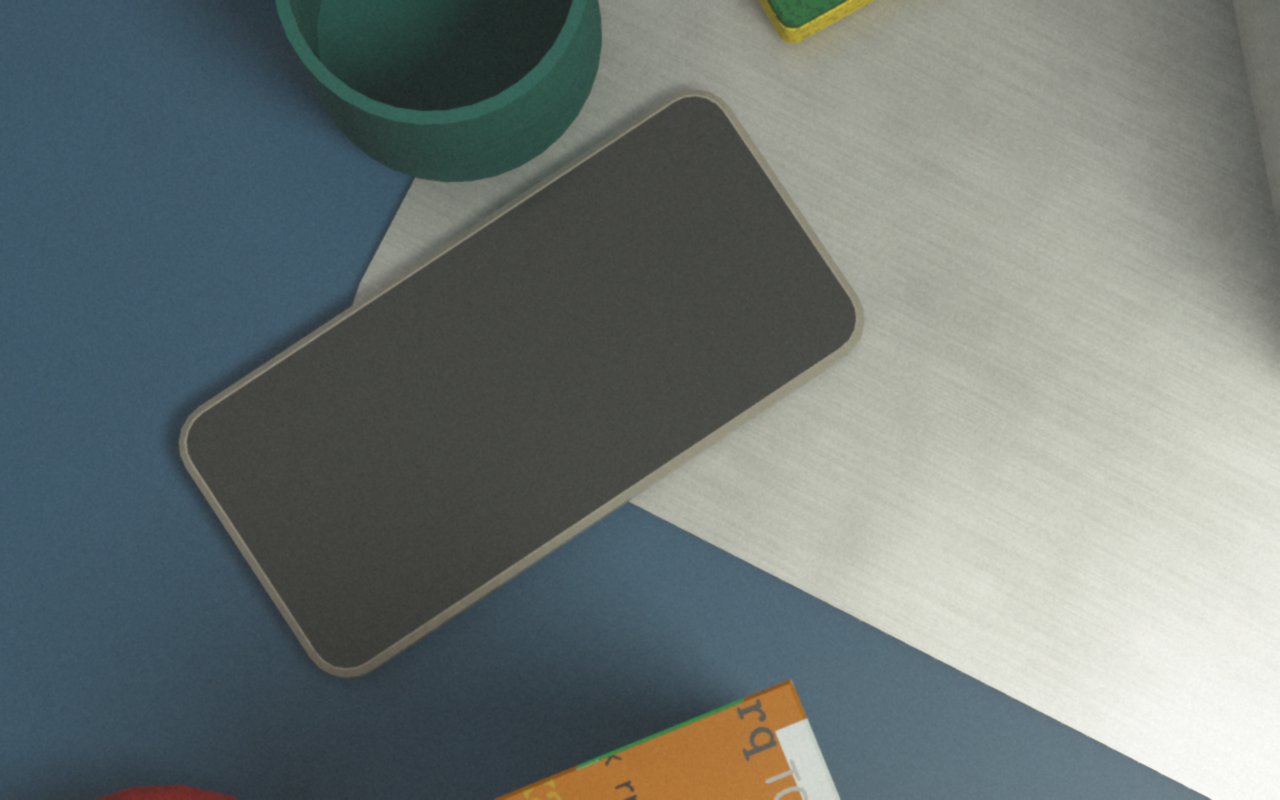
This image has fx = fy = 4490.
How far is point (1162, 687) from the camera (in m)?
1.049
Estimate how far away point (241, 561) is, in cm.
106.1
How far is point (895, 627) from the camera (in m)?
1.052
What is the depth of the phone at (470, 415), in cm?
105.6
